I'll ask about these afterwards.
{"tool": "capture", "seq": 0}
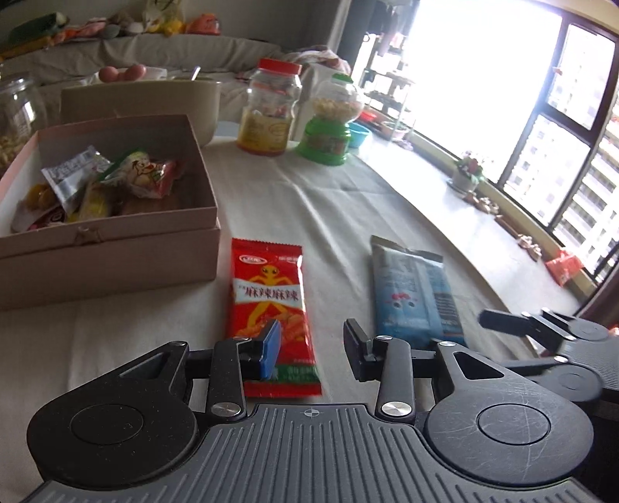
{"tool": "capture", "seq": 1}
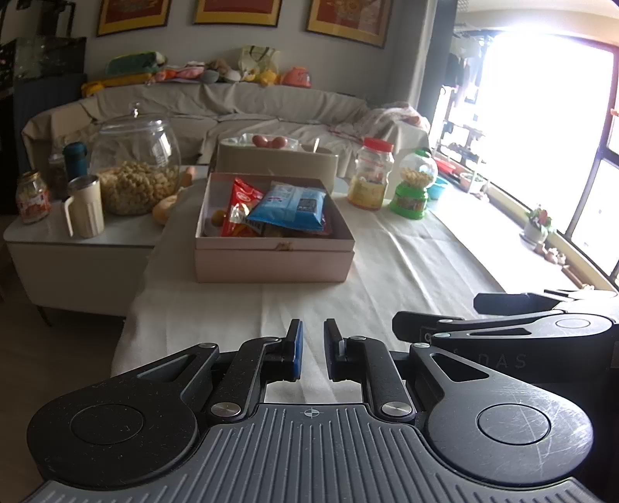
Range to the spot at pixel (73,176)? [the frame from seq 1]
about 0.539 meters
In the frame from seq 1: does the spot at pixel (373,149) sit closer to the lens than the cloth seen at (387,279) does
no
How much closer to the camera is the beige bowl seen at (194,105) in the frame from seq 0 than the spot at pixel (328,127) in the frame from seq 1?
1.586 meters
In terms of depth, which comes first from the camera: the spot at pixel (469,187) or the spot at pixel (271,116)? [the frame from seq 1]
the spot at pixel (271,116)
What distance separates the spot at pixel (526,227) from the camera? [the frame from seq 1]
about 2.184 meters
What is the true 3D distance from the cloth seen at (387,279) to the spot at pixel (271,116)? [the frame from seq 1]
about 1.957 meters
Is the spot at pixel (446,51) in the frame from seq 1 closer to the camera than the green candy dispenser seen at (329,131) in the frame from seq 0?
no
